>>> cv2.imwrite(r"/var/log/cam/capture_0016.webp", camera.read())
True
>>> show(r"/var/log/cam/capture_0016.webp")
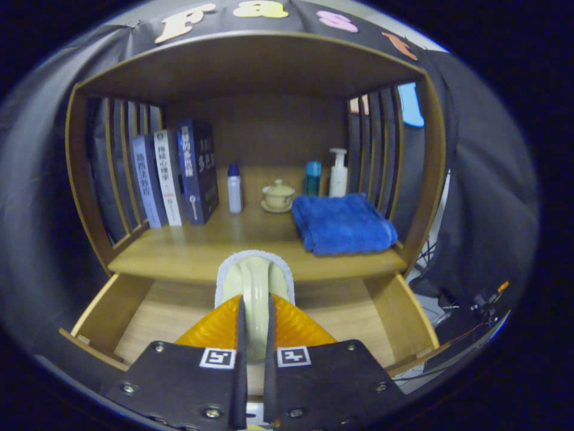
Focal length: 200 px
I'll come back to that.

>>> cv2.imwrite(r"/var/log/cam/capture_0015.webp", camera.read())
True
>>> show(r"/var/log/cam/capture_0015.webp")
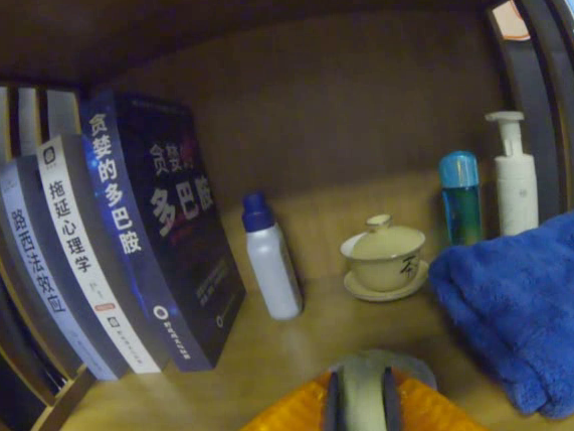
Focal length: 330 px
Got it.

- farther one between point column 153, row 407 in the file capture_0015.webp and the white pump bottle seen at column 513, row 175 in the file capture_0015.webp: the white pump bottle seen at column 513, row 175 in the file capture_0015.webp
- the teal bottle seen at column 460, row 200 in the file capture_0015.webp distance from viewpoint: 10.8 inches
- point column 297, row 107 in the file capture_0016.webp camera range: 18.4 inches
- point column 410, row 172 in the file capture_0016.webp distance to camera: 26.4 inches
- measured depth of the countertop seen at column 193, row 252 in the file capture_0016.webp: 12.4 inches
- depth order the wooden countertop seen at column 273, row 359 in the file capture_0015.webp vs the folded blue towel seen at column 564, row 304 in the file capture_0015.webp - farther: the wooden countertop
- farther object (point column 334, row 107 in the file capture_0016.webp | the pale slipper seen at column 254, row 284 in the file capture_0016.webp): point column 334, row 107 in the file capture_0016.webp
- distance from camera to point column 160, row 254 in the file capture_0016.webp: 11.5 inches
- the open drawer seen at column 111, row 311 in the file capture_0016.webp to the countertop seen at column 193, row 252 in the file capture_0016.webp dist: 8.4 inches
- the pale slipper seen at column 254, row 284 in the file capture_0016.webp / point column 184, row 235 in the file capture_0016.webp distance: 11.9 inches
